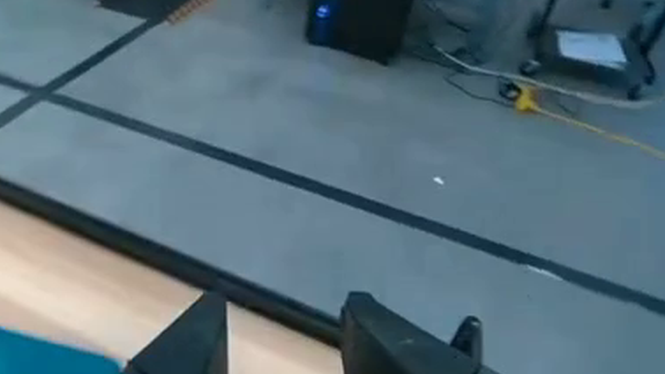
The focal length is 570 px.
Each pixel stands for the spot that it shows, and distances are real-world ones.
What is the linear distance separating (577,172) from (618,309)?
0.70 metres

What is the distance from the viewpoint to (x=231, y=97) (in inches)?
94.98

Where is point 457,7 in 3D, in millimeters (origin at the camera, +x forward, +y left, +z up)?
(3249, -644, 947)

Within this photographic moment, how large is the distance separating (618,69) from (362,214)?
5.383 feet

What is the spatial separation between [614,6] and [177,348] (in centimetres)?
402.5

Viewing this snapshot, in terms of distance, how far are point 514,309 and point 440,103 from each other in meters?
1.16

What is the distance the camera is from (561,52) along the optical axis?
291.9cm

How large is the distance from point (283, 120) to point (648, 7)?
2.42 metres

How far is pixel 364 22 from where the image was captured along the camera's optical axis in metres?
2.82

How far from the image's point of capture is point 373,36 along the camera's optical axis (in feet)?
9.34

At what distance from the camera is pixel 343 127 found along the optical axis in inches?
92.76

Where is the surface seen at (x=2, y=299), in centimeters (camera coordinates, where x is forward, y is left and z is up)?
(49.2, 30.9, -10.4)

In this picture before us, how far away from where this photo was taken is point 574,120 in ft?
8.81

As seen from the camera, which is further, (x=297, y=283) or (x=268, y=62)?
(x=268, y=62)

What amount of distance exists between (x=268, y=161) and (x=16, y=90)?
1.13 metres

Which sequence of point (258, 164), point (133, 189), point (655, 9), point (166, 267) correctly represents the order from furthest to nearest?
1. point (655, 9)
2. point (258, 164)
3. point (133, 189)
4. point (166, 267)

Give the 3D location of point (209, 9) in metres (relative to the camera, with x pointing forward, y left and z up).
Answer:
(3.067, 0.669, 0.948)

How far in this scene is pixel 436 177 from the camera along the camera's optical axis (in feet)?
7.18

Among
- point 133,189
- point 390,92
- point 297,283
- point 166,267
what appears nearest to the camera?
point 166,267

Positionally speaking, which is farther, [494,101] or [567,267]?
[494,101]

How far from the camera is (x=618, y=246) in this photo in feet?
6.71

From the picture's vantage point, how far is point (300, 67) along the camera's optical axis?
8.901 feet

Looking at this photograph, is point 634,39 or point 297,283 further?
point 634,39
